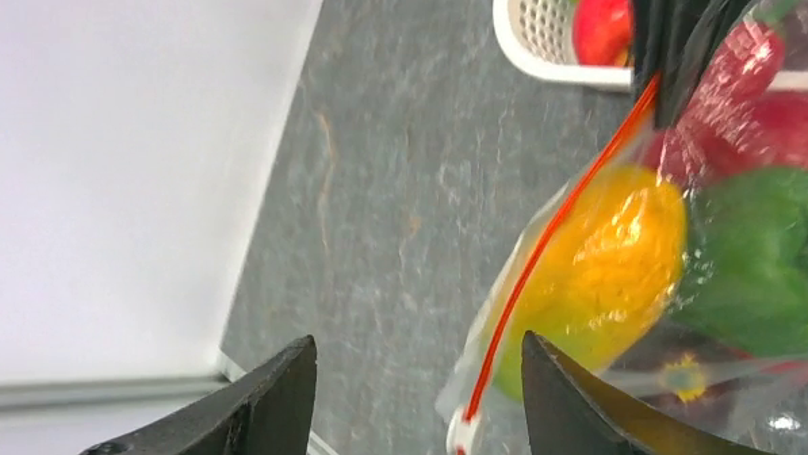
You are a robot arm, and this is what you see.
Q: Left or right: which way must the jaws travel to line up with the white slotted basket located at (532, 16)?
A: right
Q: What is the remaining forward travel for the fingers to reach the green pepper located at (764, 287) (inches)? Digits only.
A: 2.0
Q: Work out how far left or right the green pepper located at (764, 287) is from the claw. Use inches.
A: right by 5.3
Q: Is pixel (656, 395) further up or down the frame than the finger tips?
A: down
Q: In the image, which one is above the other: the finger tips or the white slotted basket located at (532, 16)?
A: the white slotted basket located at (532, 16)
